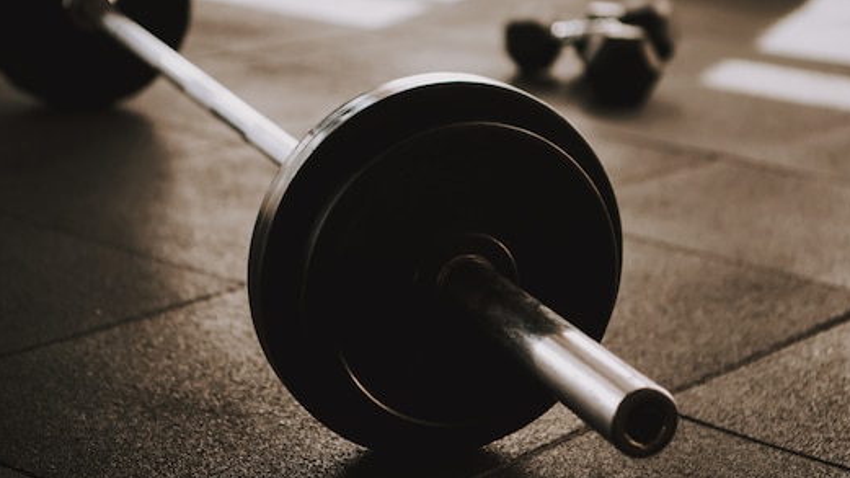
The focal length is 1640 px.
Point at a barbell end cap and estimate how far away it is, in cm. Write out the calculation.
Position in the image: (645, 421)
Edge pixels: (622, 451), (668, 392)
Apparent span = sqrt((668 - 622)^2 + (451 - 392)^2) = 75 px
True span: about 5.0 cm
Distance from the camera = focal length * true span / apparent span = 1640 * 5.0 / 75 = 109.3 cm
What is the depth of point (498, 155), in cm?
124.4
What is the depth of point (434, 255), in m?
1.25
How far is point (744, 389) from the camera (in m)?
1.47
